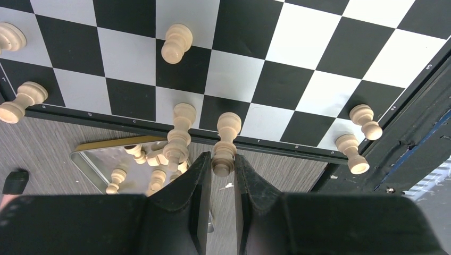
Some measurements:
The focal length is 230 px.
- Which side of the dozen pale beige wooden chessmen @ (229,121) is the pale pawn @ (362,113) on, right or left?
- Right.
- Numbering them 1 and 2 from the right in this photo, which gets number 1, the pale pawn @ (362,113) or the dozen pale beige wooden chessmen @ (229,121)?
- The pale pawn.
